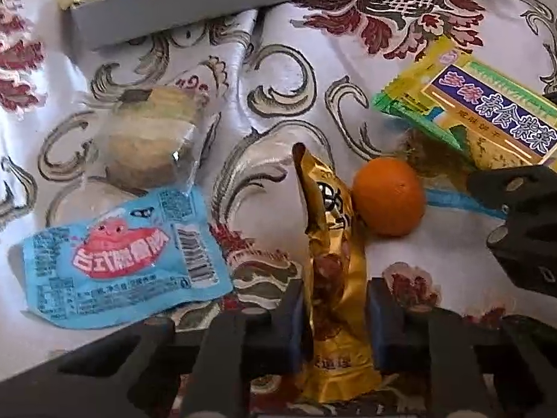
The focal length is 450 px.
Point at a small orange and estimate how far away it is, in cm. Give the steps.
Location: (388, 191)
Edges: (364, 165), (414, 228)
Size in the image = √((414 - 364)² + (228 - 165)²) = 80 px
Physical size ≈ 3.7 cm
Distance = focal length × physical size / size in the image = 450 × 3.7 / 80 = 20.8 cm
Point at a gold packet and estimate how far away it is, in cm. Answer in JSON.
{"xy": [341, 371], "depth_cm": 13.5}
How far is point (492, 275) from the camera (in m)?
0.171
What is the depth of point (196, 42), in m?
0.300
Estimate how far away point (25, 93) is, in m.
0.238
